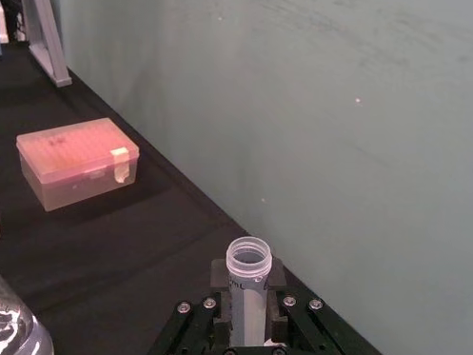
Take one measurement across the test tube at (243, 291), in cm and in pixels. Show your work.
Physical size ≈ 1.4 cm
Opposite edges: (230, 291), (266, 291)
Apparent size = 266 − 230 = 36 px
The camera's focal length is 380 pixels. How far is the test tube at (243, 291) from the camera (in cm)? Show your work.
Distance from the camera = focal length × physical size / apparent size = 380 × 1.4 / 36 = 14.8 cm
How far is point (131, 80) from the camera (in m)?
1.253
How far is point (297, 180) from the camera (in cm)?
84.6
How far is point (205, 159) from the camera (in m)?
1.072
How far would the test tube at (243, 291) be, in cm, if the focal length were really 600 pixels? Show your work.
Distance from the camera = focal length × physical size / apparent size = 600 × 1.4 / 36 = 23.3 cm
